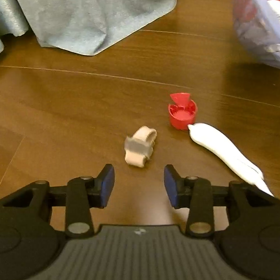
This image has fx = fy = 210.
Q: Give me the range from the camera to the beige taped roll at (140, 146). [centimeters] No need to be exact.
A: Estimated at 21 centimeters.
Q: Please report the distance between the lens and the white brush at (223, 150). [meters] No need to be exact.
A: I'd estimate 0.22 meters.
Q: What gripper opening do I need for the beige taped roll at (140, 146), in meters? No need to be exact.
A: Something like 0.03 meters.
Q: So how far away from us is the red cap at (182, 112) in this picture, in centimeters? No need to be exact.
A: It's roughly 24 centimeters from the lens.
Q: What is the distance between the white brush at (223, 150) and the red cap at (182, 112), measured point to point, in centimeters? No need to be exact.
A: I get 6 centimeters.
